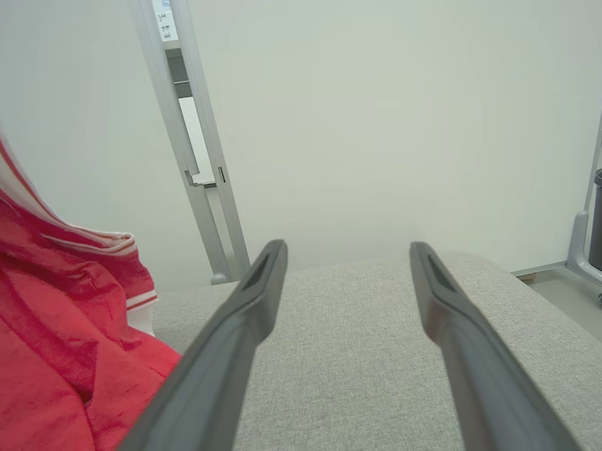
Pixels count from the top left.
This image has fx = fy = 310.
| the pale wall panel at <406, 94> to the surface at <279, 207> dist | 39 cm |
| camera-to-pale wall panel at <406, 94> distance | 67 cm |
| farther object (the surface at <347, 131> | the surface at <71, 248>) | the surface at <347, 131> |
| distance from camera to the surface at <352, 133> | 69 cm |
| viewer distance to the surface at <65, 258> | 29 cm |
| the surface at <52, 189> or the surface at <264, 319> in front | the surface at <264, 319> |
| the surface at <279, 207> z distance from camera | 75 cm |
